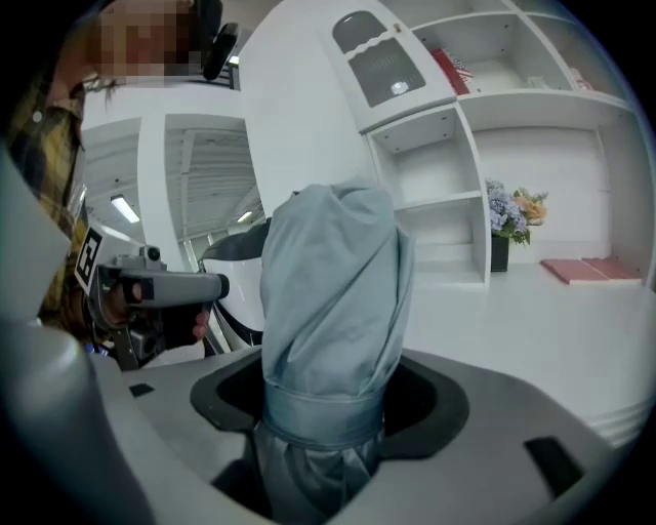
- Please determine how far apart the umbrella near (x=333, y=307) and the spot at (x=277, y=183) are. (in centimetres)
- Looks like 125.6 cm.
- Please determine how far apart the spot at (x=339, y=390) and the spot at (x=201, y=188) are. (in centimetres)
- Looks like 342.0 cm.
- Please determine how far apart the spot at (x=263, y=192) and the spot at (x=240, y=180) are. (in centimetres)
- Looks like 197.4 cm.
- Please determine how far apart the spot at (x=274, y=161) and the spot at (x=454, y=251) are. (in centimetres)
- Looks like 127.0 cm.
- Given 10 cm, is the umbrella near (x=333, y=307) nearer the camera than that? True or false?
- True
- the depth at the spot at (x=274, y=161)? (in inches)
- About 39.8 in.
